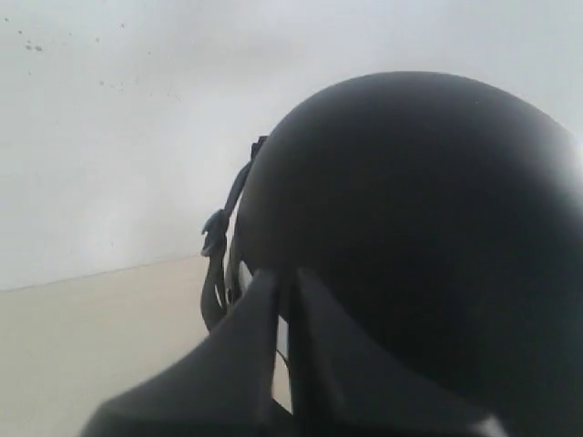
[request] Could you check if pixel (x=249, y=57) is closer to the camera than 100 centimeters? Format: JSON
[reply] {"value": true}
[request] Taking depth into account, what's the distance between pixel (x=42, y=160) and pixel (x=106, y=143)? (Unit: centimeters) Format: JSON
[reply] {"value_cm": 7.8}
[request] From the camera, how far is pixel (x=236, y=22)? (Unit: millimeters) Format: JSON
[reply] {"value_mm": 580}
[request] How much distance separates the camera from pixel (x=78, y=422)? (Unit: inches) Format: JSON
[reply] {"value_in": 18.8}
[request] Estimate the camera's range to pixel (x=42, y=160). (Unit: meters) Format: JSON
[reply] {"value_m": 0.568}
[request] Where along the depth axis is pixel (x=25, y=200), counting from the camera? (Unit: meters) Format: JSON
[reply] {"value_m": 0.583}
